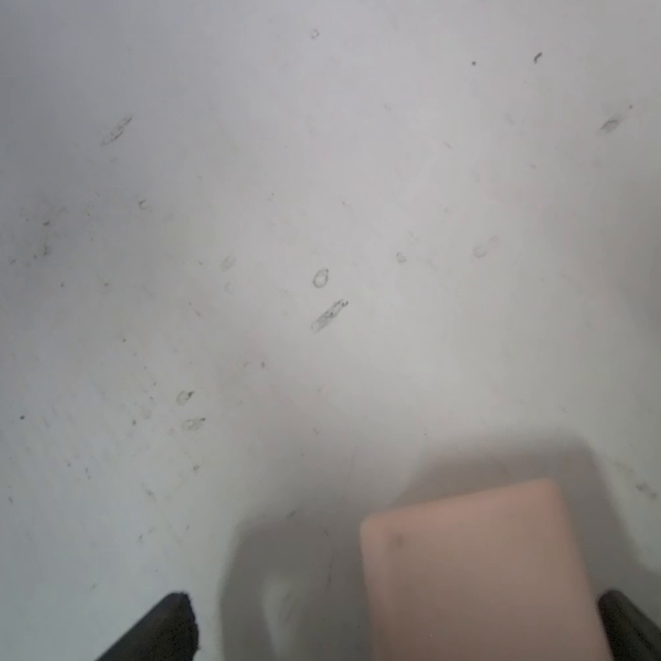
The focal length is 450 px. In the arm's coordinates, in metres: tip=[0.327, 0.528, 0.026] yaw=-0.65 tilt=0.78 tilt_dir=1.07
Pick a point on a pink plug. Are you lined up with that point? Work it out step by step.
Pink plug: at (481, 589)
Where the gripper would land if lowered vertically: (387, 613)
Offset right in the image ~ 0.019 m
Offset up in the image ~ 0.007 m
Image right, in the arm's axes = (cos(yaw), sin(yaw)) = (cos(-0.65), sin(-0.65)) = (0.796, -0.605)
Image up, in the arm's axes = (-sin(yaw), cos(yaw)) = (0.605, 0.796)
Move = offset right * image right + offset up * image up = 0.019 * (0.796, -0.605) + 0.007 * (0.605, 0.796) = (0.019, -0.006) m
Target = tip + move = (0.327, 0.528) + (0.019, -0.006) = (0.346, 0.522) m
Length of the move = sqrt(0.019**2 + (-0.006)**2) = 0.01992 m
Lined up (within 0.02 m)? 0.01992 < 0.02, so yes
